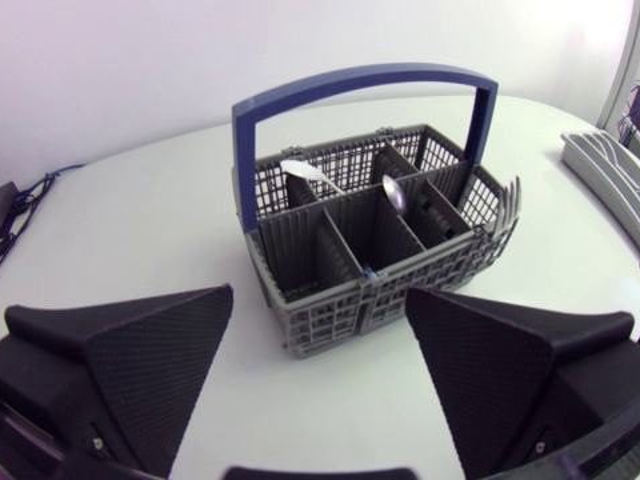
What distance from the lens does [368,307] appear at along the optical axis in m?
0.220

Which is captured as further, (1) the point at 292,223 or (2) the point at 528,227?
(2) the point at 528,227

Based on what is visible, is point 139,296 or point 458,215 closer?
point 458,215

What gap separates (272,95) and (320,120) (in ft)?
1.364

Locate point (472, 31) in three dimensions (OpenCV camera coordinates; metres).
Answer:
(0.367, -0.488, 0.524)

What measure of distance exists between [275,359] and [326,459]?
105 mm

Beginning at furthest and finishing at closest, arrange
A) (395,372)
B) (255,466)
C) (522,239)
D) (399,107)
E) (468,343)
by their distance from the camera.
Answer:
(399,107)
(522,239)
(395,372)
(255,466)
(468,343)

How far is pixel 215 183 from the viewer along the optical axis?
0.423 meters

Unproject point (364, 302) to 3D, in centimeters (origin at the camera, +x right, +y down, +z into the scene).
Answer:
(3.0, 4.2, 20.0)

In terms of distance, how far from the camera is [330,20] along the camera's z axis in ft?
1.467

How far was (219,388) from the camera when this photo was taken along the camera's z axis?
24.4 cm

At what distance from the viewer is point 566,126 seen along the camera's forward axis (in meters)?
0.598

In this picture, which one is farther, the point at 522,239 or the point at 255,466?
the point at 522,239

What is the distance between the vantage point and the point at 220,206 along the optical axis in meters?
0.393

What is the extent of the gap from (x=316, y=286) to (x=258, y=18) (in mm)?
448

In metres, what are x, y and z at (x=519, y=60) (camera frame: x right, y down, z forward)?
(0.583, -0.506, 0.619)

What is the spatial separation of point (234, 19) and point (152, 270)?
418 millimetres

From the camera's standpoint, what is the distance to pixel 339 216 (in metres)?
0.245

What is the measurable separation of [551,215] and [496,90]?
11.92 inches

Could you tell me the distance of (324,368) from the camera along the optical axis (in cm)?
25.9

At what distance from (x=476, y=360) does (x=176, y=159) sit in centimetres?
52.1

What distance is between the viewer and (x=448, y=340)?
79 mm

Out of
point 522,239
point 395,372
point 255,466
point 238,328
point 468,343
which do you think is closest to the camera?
point 468,343
